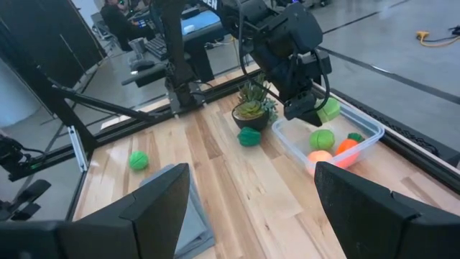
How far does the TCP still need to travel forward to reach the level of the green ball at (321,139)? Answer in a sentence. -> Looking down the gripper's axis, the fingertips are behind the green ball at (321,139) by 36.6 cm.
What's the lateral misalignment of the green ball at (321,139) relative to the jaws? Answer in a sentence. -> The lateral offset of the green ball at (321,139) from the gripper fingertips is 18.2 cm right.
